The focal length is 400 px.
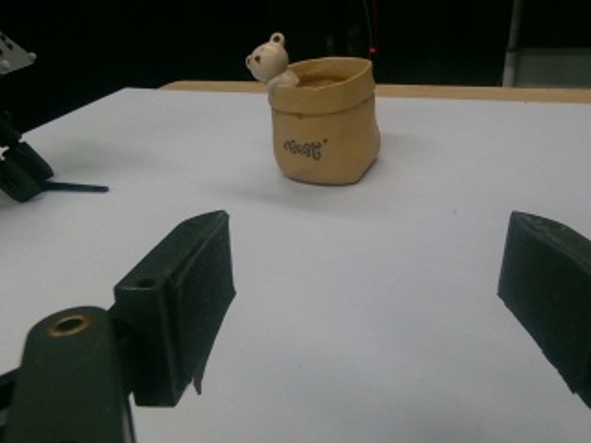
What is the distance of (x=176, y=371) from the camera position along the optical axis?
0.239 feet

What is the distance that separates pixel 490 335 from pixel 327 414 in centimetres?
8.0

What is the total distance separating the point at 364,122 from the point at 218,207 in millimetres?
127

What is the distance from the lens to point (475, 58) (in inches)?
59.52

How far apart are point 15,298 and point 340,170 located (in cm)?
23.0

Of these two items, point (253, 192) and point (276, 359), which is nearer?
point (276, 359)

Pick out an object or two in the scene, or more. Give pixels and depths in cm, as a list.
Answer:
- tan sack-shaped pot (324, 124): 27.3 cm

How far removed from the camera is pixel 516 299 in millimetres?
91

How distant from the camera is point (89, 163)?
443 millimetres

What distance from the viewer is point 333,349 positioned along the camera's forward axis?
0.187 metres

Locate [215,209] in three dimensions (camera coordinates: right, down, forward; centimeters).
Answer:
(-6.0, -0.9, 31.5)

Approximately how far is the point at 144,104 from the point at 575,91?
54.0cm

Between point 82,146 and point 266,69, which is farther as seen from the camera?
point 82,146

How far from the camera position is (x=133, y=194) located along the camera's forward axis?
0.362 m

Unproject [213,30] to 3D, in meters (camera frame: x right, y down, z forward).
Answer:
(-0.228, -0.538, 1.150)

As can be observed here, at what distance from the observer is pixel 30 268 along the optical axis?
0.299 m

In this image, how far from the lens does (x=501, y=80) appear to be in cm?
148.6

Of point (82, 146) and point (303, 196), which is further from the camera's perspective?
point (82, 146)
